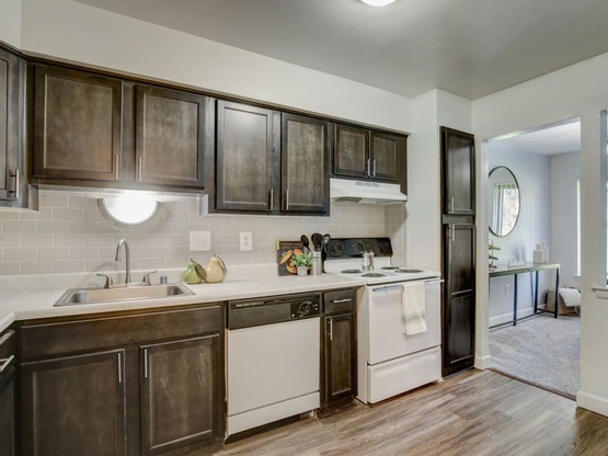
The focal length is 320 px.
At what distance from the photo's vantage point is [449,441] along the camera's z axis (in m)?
1.98

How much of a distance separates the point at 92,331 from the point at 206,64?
68.0 inches

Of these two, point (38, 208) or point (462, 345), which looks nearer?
point (38, 208)

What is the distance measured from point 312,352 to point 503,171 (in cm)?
410

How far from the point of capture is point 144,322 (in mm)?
1699

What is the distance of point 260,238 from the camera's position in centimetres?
267

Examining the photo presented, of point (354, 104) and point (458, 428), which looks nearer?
point (458, 428)

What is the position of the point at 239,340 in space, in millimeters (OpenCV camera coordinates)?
(-395, 688, 1962)

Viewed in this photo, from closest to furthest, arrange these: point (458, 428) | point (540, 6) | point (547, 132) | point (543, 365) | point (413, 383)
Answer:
point (540, 6)
point (458, 428)
point (413, 383)
point (543, 365)
point (547, 132)

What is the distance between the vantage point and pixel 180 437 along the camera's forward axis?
178 centimetres

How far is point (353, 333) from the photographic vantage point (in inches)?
94.9

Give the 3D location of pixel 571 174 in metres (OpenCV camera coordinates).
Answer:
(4.30, -0.85, 5.08)

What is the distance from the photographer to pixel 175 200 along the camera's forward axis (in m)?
2.30

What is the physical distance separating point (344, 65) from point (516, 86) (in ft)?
5.29

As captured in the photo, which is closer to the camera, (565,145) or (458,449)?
(458,449)

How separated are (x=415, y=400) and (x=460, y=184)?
1936 mm

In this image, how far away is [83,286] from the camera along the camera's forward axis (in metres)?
2.05

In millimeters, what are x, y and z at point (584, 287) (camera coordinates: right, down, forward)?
(2125, 452, 2392)

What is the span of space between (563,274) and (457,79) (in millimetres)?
4336

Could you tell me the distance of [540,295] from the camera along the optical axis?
5.10 meters

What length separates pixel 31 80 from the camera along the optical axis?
1743mm

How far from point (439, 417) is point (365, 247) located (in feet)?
4.92

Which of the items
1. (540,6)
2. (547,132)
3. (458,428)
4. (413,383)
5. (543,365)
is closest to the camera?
(540,6)
